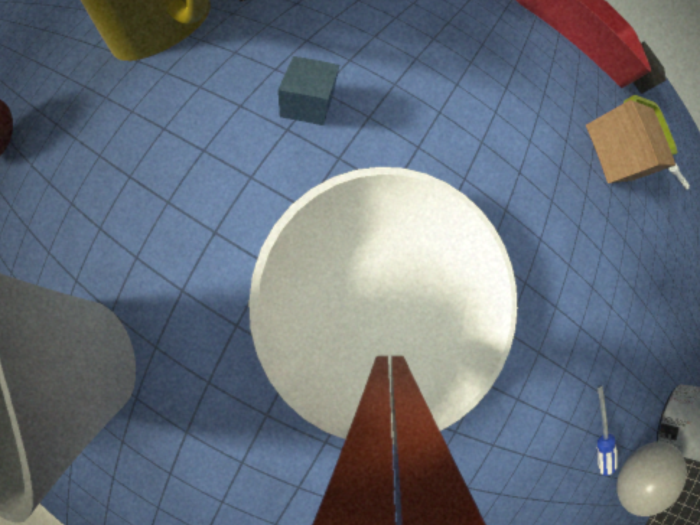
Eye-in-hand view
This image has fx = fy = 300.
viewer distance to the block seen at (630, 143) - 5.2 inches
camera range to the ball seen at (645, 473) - 4.2 inches
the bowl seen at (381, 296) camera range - 4.8 inches
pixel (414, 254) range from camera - 5.0 inches
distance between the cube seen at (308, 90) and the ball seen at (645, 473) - 12.8 inches
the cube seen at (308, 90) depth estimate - 4.3 inches
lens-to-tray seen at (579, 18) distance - 6.1 inches
